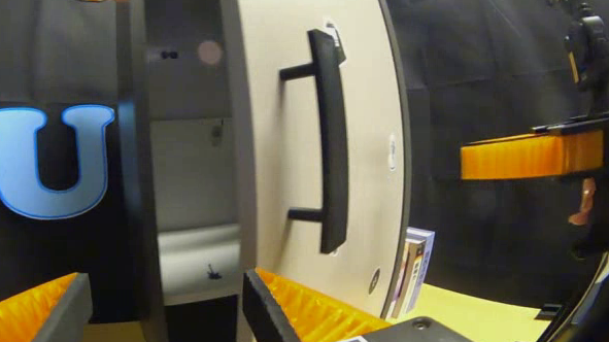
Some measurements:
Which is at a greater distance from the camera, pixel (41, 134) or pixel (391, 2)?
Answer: pixel (391, 2)
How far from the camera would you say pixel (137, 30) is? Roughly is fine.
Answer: 27cm
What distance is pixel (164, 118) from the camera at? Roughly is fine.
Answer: 58cm
